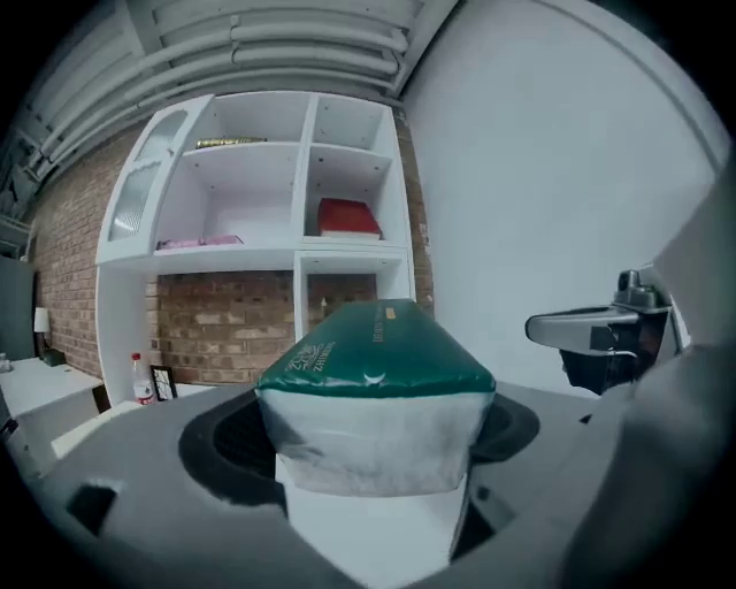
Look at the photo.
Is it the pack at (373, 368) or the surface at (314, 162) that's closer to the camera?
It's the pack at (373, 368).
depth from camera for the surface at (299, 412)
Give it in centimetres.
Approximately 6.6 cm.
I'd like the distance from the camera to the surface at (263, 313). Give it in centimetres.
I'd estimate 61.4 cm.
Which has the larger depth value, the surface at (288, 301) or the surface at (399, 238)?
Probably the surface at (288, 301).
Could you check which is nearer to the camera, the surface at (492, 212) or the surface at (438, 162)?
The nearer one is the surface at (492, 212).
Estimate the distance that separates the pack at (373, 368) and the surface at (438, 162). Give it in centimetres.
104.1 cm or so.
